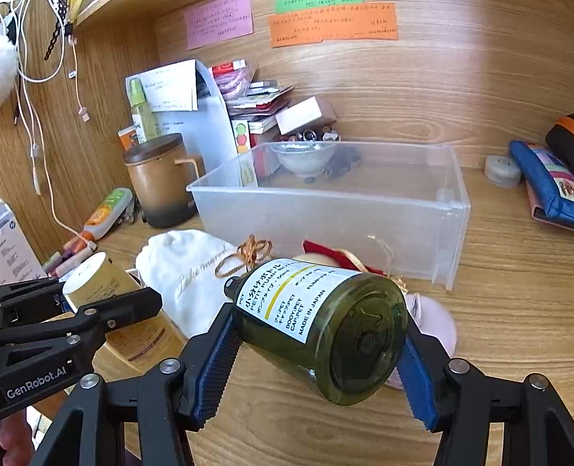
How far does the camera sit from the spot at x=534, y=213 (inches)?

Roughly 10.5 inches.

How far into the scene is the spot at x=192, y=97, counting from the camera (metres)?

Roughly 0.329 metres from the viewpoint.

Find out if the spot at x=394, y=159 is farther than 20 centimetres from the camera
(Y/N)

Y

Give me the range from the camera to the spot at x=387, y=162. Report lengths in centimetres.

33.0 centimetres.

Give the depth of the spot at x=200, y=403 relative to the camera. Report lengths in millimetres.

I'd say 65 millimetres.

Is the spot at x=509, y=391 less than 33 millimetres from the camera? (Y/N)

N

